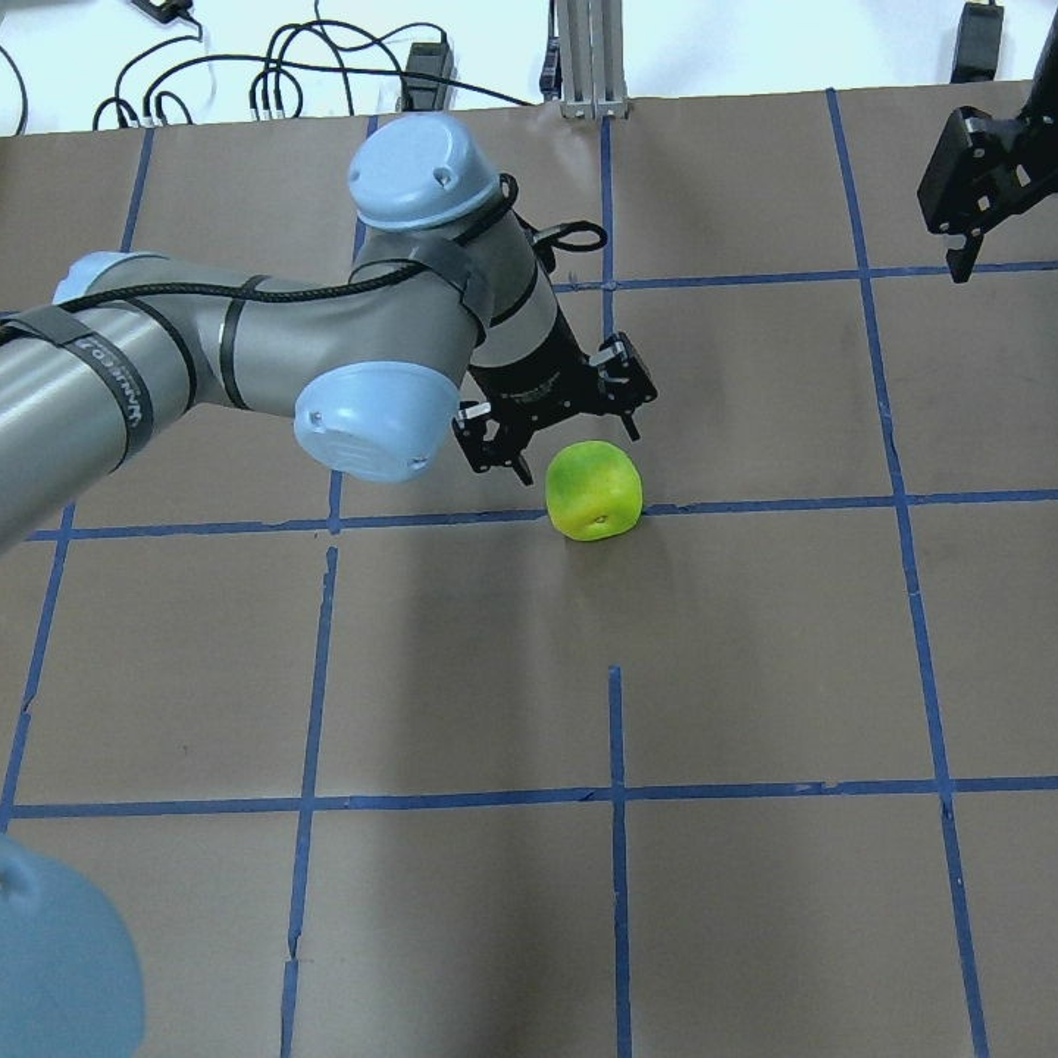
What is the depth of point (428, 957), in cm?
74.6
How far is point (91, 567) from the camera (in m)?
0.891
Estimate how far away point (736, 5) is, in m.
1.233
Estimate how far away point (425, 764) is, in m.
0.801
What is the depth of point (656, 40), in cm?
122.5
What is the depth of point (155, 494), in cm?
91.3
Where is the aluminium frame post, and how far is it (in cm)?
(591, 31), 96.7 cm
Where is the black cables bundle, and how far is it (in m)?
(274, 74), 1.189 m
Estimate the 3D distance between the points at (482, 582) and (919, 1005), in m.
0.455
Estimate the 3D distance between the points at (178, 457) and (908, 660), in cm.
66.2
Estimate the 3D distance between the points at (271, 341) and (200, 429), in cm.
45.4
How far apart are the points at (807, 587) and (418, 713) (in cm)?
33.3
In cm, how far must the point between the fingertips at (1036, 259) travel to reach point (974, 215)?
7.3
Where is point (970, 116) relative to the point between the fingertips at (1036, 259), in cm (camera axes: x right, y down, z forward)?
-6.9, -4.6, -8.6
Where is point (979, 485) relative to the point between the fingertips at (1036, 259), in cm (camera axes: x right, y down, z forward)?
8.0, 11.5, 29.5
